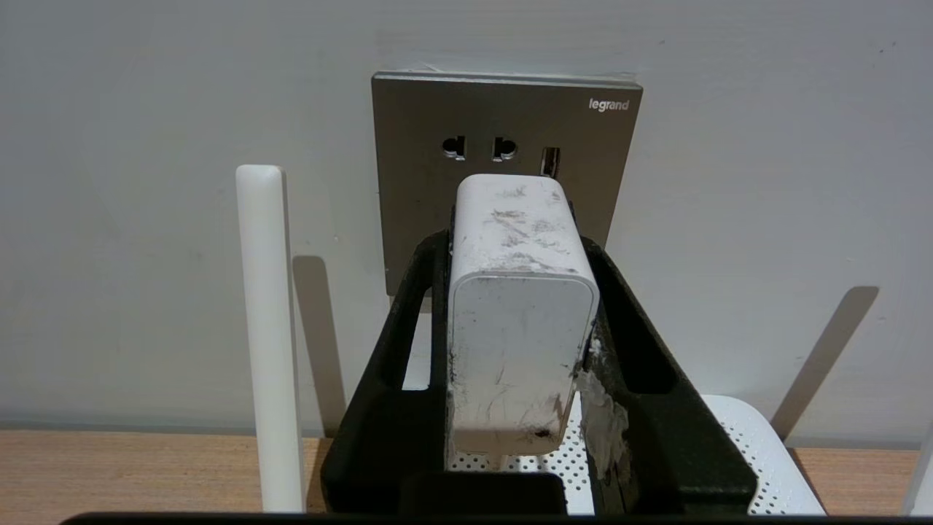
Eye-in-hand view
- What's nearer the camera in this picture, the grey wall socket located at column 423, row 183 or the adapter located at column 517, row 307?
- The adapter
- From this photo, how wide is the adapter located at column 517, row 307? Measure in cm.
- About 3.0 cm
- distance the grey wall socket located at column 423, row 183 and the adapter located at column 517, row 307
Measure in cm.
- About 8.2 cm
- What is the maximum extent of the adapter located at column 517, row 307? Measure in cm.
- About 7.1 cm
